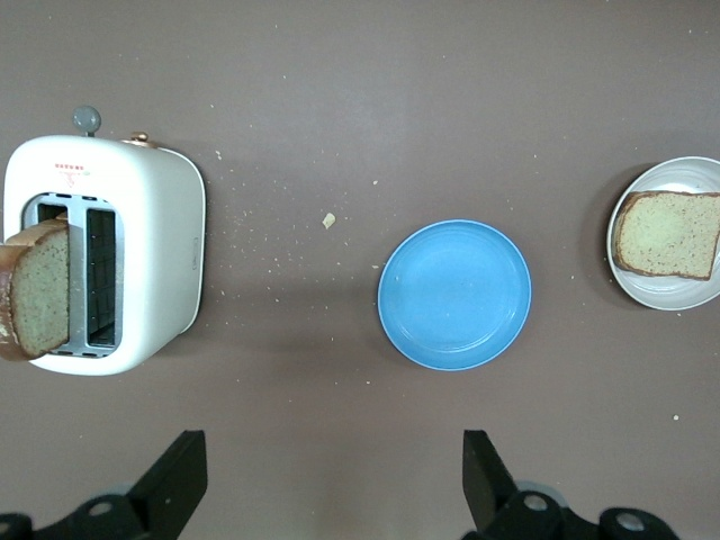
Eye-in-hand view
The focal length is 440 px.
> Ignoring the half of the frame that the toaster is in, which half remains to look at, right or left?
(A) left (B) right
B
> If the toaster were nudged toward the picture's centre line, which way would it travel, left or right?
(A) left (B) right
B
